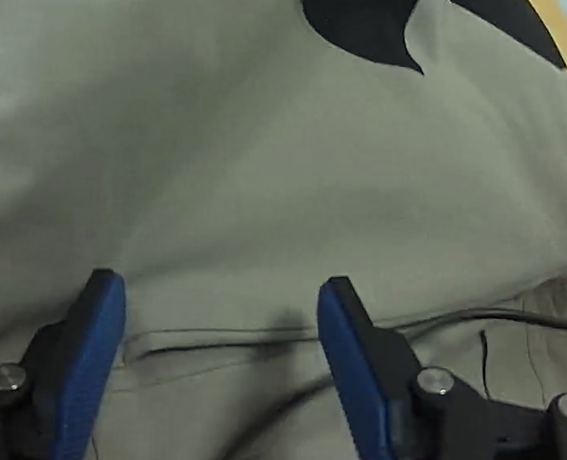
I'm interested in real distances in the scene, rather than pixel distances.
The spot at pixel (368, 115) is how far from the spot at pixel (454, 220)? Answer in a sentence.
Going straight from the spot at pixel (454, 220) to the spot at pixel (368, 115) covers 5.7 cm.

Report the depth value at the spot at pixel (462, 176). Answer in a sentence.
The spot at pixel (462, 176) lies at roughly 20.6 cm from the camera.

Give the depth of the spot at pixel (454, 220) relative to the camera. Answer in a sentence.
In camera coordinates, the spot at pixel (454, 220) has a depth of 19.8 cm.

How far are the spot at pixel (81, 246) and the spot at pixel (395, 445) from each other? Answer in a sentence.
The 3D distance between the spot at pixel (81, 246) and the spot at pixel (395, 445) comes to 9.0 cm.

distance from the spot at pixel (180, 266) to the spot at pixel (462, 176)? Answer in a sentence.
In the real scene, the spot at pixel (180, 266) and the spot at pixel (462, 176) are separated by 13.0 cm, point to point.

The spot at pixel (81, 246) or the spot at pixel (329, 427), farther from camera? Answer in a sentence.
Depth comparison of the spot at pixel (81, 246) and the spot at pixel (329, 427): the farther is the spot at pixel (329, 427).

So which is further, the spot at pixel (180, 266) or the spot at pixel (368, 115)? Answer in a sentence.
Comparing how far the spot at pixel (180, 266) and the spot at pixel (368, 115) are from the camera, the farther is the spot at pixel (368, 115).

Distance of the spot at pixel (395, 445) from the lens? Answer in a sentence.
The depth of the spot at pixel (395, 445) is 7.7 cm.

